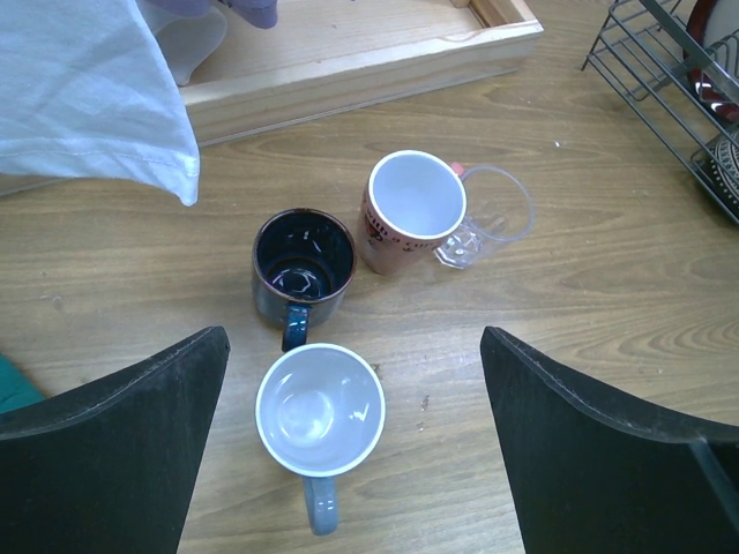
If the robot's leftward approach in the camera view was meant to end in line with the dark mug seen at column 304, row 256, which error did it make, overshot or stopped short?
stopped short
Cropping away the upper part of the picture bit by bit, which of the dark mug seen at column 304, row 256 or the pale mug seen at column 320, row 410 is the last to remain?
the pale mug
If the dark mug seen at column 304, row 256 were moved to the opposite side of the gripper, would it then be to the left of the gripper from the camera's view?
no
